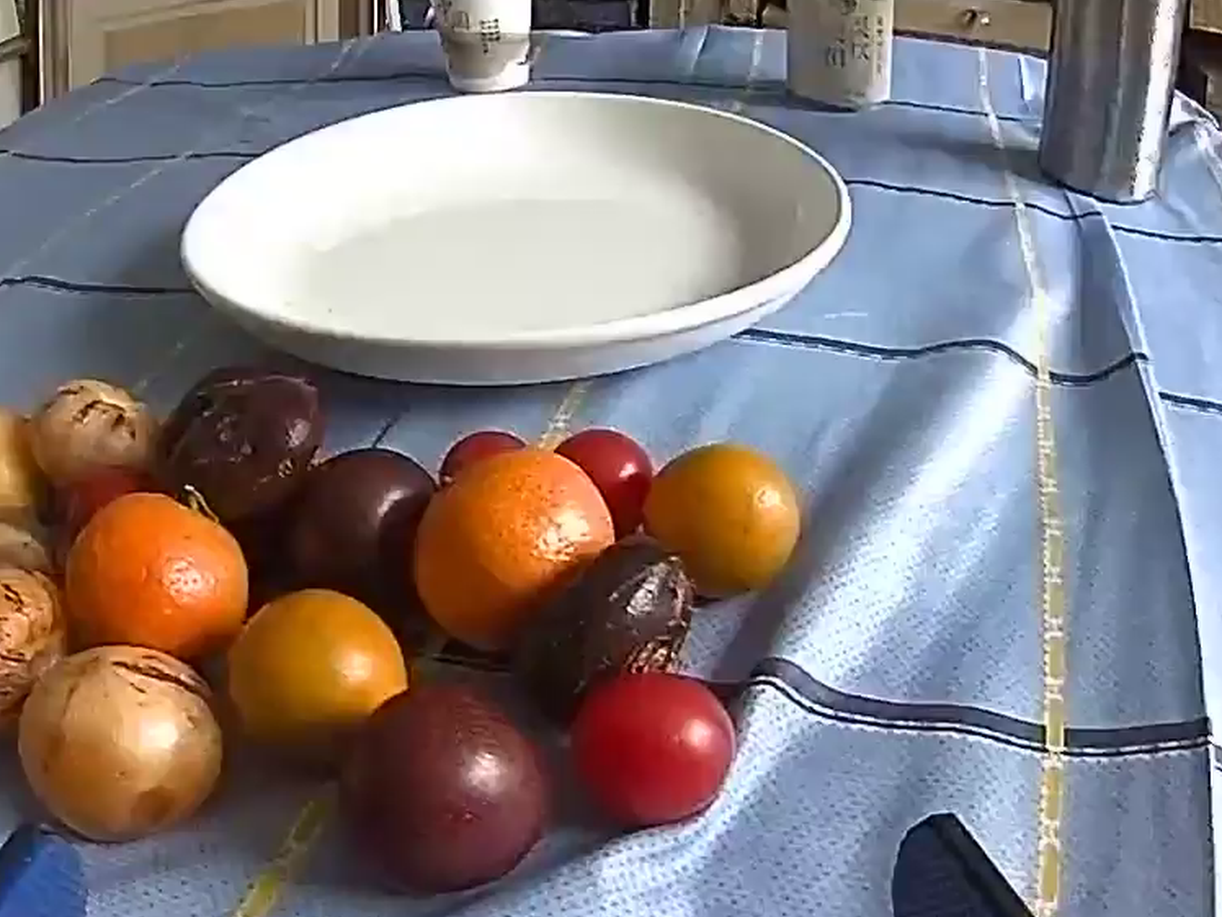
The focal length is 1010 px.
The dark purple fruit located at x=448, y=791 width (cm)? Answer in a sentence. -> The physical width of the dark purple fruit located at x=448, y=791 comes out to 3.8 cm.
At what distance from the camera does the dark purple fruit located at x=448, y=791 appear (cm)? Answer in a sentence. -> Along the camera's viewing axis, the dark purple fruit located at x=448, y=791 is 17.5 cm out.
